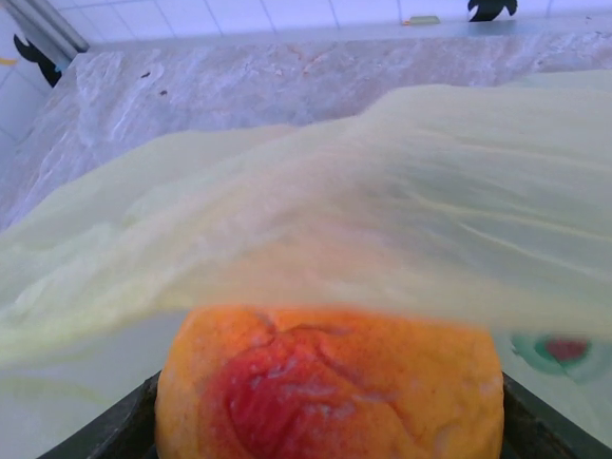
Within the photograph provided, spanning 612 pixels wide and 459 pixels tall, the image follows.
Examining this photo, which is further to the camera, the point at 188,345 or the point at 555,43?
the point at 555,43

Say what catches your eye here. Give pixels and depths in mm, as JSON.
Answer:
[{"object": "red blush", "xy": [327, 399], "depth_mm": 65}]

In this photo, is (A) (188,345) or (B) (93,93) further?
(B) (93,93)

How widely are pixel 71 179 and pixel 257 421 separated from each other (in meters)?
0.465

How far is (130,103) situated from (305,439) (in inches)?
19.46

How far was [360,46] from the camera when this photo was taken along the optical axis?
0.390m

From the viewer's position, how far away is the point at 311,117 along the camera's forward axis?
36.9 centimetres

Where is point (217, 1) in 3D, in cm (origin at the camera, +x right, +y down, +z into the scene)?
(-9.9, -25.7, 46.9)

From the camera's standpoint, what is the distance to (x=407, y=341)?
7.2cm

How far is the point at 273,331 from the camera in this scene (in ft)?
0.243

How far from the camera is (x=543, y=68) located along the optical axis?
310mm

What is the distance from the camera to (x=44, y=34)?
0.582 meters

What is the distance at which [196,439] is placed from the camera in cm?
6.7

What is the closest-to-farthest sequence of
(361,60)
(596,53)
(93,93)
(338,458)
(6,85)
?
(338,458) → (596,53) → (361,60) → (93,93) → (6,85)

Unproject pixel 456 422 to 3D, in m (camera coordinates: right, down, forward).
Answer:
(0.025, 0.032, 0.066)

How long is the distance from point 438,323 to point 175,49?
516 millimetres

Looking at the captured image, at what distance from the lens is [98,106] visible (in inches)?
19.69

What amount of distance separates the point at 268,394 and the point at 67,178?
471mm
